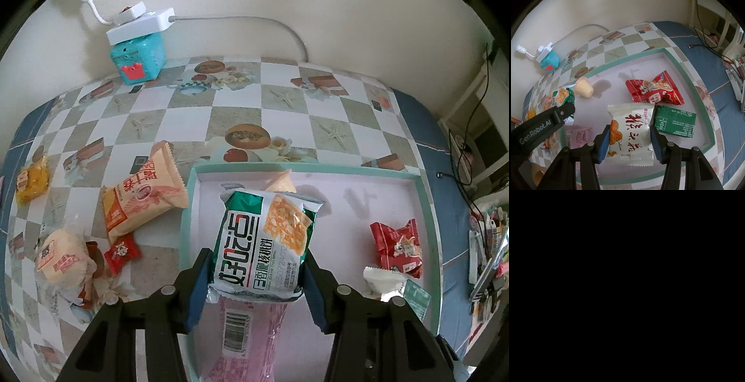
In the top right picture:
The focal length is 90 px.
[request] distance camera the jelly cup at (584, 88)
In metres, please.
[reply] 0.172
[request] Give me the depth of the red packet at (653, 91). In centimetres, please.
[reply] 12.8
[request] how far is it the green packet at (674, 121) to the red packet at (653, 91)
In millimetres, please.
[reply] 57
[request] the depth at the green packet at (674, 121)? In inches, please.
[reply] 4.8
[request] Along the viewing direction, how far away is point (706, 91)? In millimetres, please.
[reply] 150
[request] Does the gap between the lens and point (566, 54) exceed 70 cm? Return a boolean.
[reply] false
